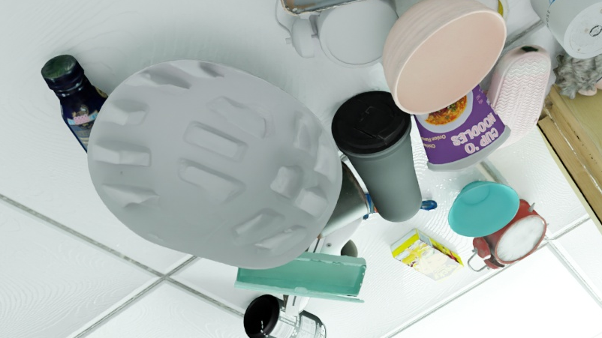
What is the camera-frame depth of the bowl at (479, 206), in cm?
113.4
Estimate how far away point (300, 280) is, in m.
0.952
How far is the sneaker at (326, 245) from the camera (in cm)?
108.4
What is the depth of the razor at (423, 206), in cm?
110.8
